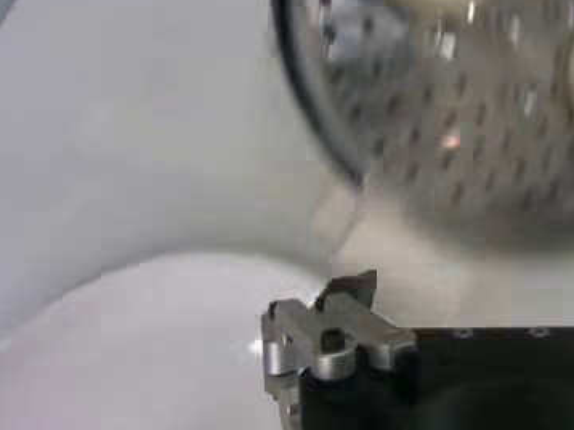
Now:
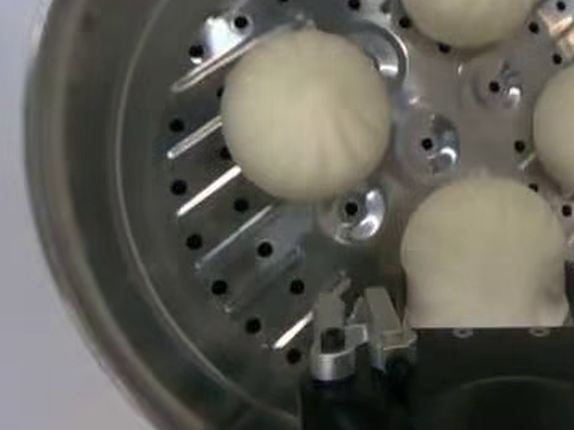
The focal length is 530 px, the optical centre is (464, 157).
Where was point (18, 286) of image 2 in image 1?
out of view
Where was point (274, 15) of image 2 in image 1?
out of view
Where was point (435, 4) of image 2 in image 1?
out of view
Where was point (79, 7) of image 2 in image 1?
out of view
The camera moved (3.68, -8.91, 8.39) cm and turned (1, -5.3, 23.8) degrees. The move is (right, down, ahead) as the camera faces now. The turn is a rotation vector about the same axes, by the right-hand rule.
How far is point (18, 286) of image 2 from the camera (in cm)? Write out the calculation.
In image 1: out of view, so can't triangulate
Depth ≈ 33.0 cm
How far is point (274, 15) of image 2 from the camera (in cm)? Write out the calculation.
In image 1: out of view, so can't triangulate
Depth ≈ 26.0 cm
